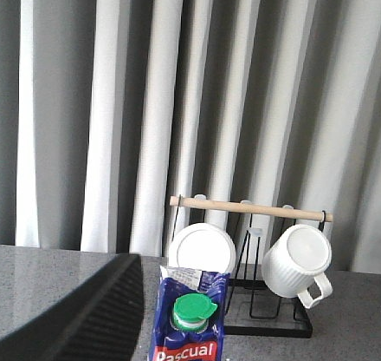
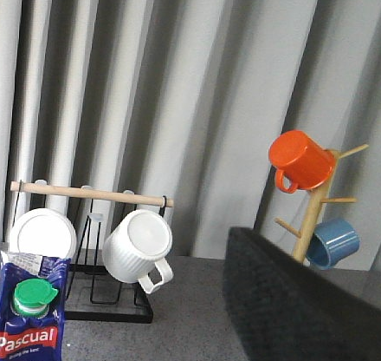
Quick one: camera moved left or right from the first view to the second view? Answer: Right.
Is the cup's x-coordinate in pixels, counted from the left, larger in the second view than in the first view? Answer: No.
